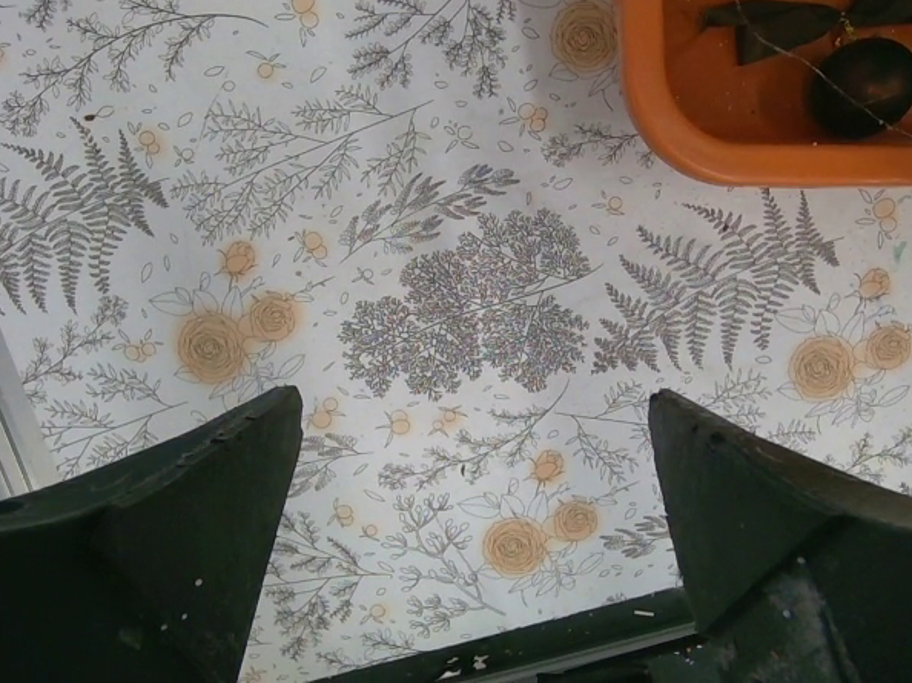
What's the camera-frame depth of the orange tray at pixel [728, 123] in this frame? ~328 millimetres
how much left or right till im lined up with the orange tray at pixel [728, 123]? 138 millimetres to the right
